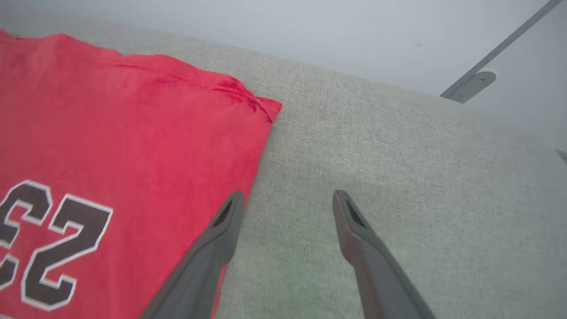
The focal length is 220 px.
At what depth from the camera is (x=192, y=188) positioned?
19.7 centimetres

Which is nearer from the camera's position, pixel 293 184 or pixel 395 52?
pixel 293 184

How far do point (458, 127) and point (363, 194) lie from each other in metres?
0.161

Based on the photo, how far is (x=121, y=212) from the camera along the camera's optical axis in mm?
181

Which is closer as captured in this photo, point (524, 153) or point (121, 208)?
point (121, 208)

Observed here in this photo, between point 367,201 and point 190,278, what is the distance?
0.595ft

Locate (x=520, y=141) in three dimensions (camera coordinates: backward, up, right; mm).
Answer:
(-274, 22, 312)

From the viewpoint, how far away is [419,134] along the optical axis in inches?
9.73

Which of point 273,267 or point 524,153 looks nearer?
point 273,267

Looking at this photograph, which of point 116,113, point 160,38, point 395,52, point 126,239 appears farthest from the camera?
point 395,52

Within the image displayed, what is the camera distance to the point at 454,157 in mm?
243

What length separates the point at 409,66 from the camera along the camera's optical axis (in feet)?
1.231

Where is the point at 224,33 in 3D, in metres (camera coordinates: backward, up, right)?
(-0.384, 0.220, -0.103)

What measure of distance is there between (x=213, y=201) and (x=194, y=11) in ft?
1.102

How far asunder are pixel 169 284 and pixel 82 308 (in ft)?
0.560

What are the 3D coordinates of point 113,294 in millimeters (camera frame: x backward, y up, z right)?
(-160, -104, -129)

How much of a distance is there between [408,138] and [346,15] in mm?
206

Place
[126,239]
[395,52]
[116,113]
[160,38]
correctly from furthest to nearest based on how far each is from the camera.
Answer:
[395,52], [160,38], [116,113], [126,239]

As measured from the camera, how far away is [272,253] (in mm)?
183

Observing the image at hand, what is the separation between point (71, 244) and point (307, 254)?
0.193 meters

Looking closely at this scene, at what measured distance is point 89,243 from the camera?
0.171m

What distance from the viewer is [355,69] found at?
39.8cm

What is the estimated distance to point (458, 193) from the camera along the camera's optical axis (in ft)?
0.747
